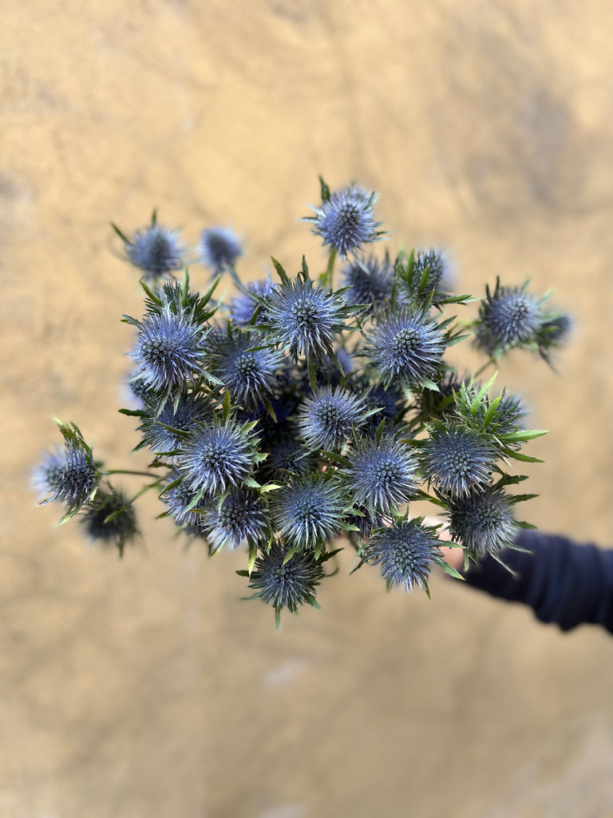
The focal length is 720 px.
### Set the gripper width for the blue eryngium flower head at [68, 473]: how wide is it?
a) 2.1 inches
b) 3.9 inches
a)

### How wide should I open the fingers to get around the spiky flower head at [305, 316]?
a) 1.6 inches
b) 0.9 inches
a)

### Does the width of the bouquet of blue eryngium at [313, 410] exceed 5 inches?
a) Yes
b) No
a)

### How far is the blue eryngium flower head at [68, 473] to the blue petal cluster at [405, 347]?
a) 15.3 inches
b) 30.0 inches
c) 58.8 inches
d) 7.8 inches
d)

